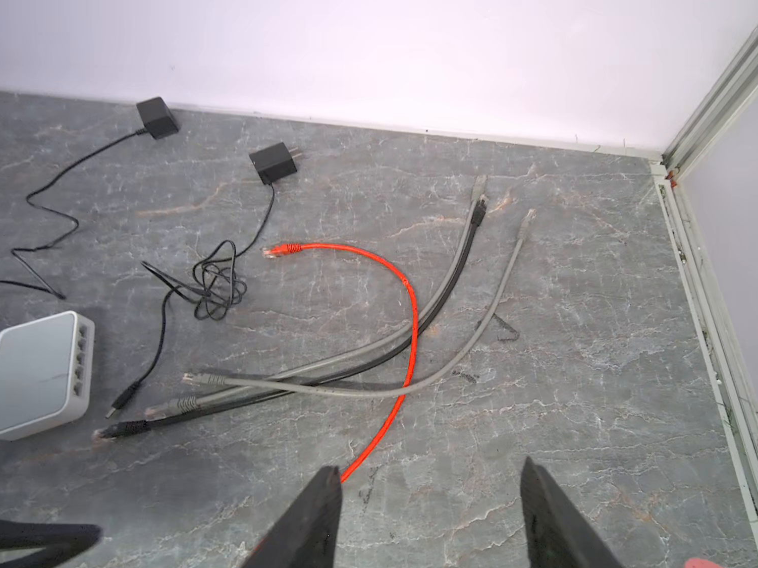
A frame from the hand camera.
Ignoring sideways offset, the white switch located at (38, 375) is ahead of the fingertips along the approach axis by twenty centimetres.
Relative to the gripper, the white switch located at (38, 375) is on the left.
